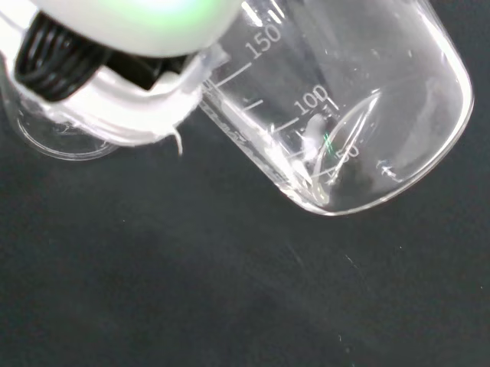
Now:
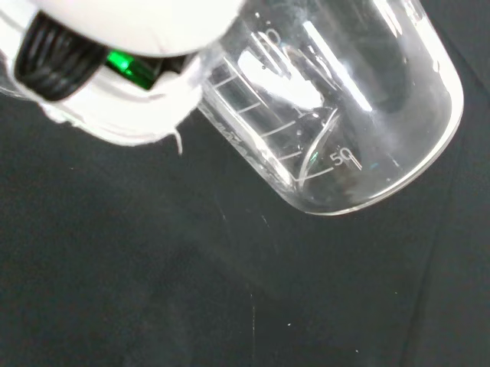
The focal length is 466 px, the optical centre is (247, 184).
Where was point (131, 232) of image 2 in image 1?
[192, 283]
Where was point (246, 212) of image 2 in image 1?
[325, 252]
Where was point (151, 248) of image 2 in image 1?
[217, 300]
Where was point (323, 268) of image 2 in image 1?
[438, 313]
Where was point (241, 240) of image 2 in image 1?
[324, 284]
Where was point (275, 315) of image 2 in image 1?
out of view
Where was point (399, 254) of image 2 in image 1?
out of view
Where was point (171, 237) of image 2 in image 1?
[238, 286]
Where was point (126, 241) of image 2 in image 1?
[188, 294]
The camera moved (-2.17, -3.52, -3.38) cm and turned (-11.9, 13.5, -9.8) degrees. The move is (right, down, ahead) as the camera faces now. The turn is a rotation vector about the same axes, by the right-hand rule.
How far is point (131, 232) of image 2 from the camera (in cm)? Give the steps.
Match in image 1: (192, 283)
Lens distortion: small
With the camera's turn undone = (192, 283) rotated by (11.9, -13.5, 9.8) degrees = (69, 167)
Disparity in y = 167 - 232 = -65 px
Pixels from centre = 167 - 184 = -17 px
Depth = (focal length * move down - pixels from centre * move ahead) / disparity = (466 * (-3.52) - (-17) * (-3.38)) / (-65) = (-1640.32 - 57.46) / (-65) = -1697.78 / (-65) = 26.1 cm
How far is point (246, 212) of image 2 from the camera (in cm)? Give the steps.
Match in image 1: (325, 252)
Lens distortion: small
With the camera's turn undone = (325, 252) rotated by (11.9, -13.5, 9.8) degrees = (210, 157)
Disparity in y = 157 - 212 = -55 px
Pixels from centre = 157 - 184 = -27 px
Depth = (focal length * move down - pixels from centre * move ahead) / disparity = (466 * (-3.52) - (-27) * (-3.38)) / (-55) = (-1640.32 - 91.26) / (-55) = -1731.58 / (-55) = 31.5 cm
